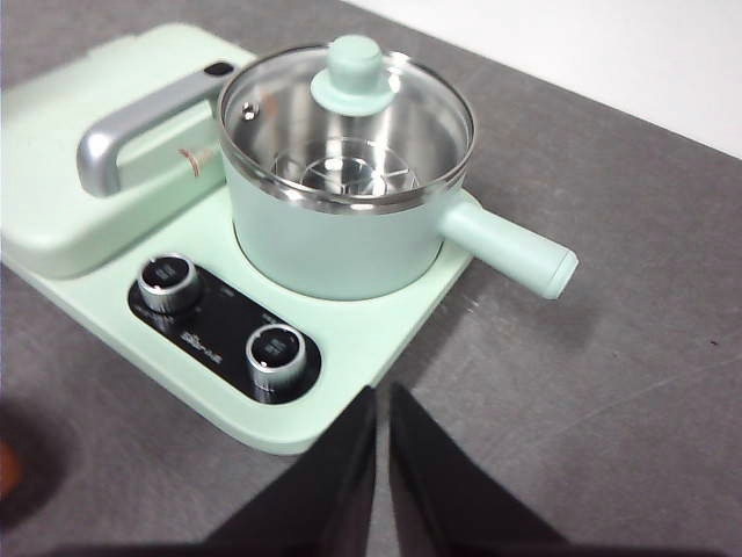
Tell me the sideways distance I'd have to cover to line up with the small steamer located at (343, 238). 2.1 centimetres left
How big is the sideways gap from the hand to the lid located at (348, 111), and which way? 1.9 centimetres left
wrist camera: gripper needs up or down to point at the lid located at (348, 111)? up
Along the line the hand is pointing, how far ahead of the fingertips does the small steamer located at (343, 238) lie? approx. 17.8 centimetres
